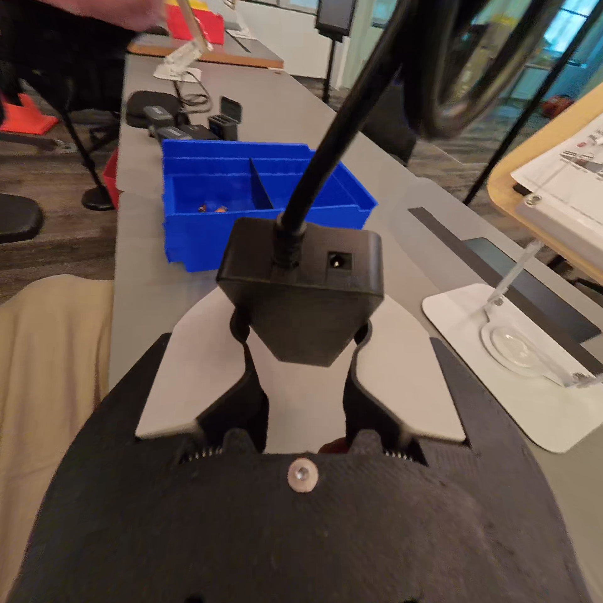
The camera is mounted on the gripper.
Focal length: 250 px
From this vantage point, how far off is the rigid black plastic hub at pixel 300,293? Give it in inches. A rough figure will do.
3 inches.
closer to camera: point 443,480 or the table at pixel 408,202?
Point 443,480.
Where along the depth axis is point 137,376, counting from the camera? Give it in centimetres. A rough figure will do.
7 centimetres.
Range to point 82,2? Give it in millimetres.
72 millimetres.
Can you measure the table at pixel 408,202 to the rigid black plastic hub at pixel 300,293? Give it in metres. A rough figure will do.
0.64 metres.
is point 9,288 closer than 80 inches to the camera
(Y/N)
Y.
